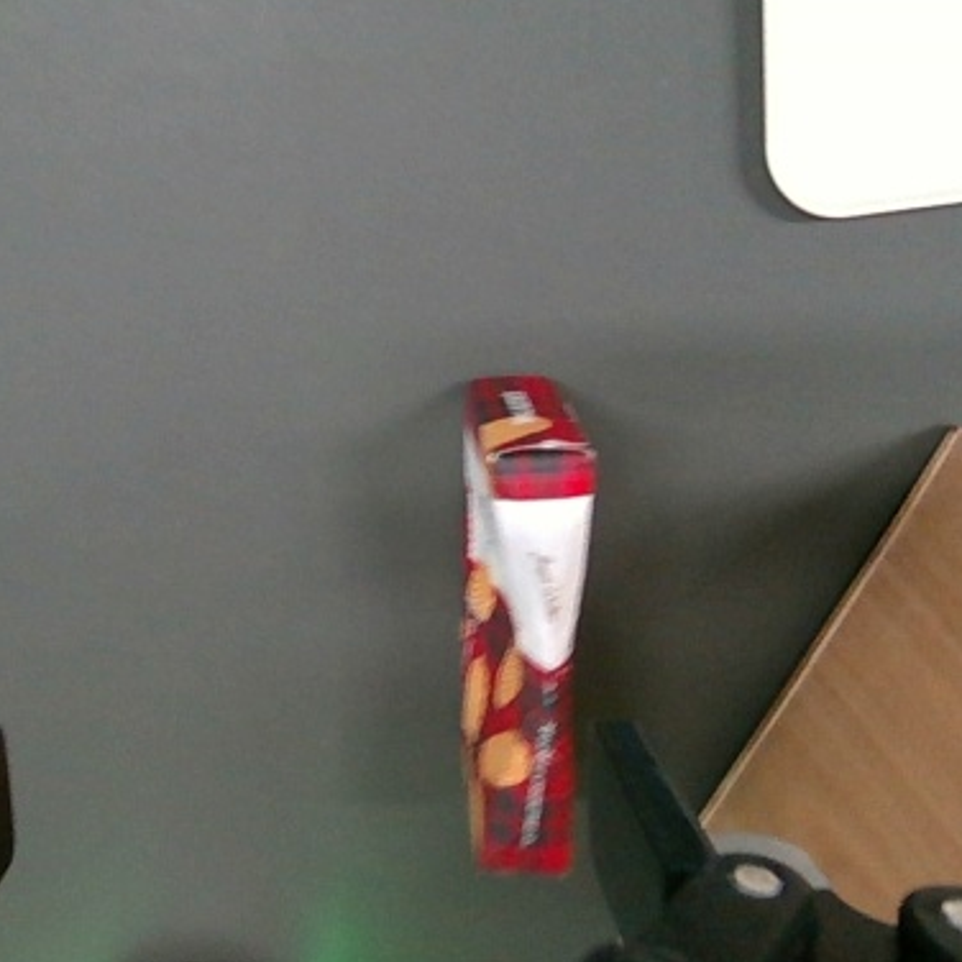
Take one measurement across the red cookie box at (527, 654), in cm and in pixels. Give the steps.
True span ≈ 22.1 cm
Edge pixels: (525, 871), (531, 377)
Apparent span = √((531 − 525)² + (871 − 377)²) = 494 px
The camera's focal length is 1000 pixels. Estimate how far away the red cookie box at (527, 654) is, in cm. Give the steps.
Distance = focal length × true span / apparent span = 1000 × 22.1 / 494 = 44.7 cm
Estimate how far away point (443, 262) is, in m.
0.464
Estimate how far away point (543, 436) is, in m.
0.399
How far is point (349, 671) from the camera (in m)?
0.536
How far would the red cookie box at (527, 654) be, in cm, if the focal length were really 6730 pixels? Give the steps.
Distance = focal length × true span / apparent span = 6730 × 22.1 / 494 = 301.1 cm
